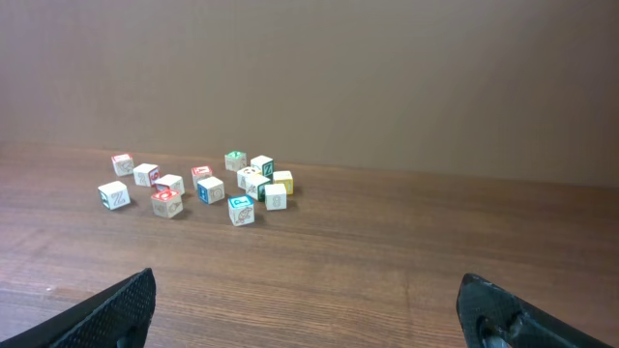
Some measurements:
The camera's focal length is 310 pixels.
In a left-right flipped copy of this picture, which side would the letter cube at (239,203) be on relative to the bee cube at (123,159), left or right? left
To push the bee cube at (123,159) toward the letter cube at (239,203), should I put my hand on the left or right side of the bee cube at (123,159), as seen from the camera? left
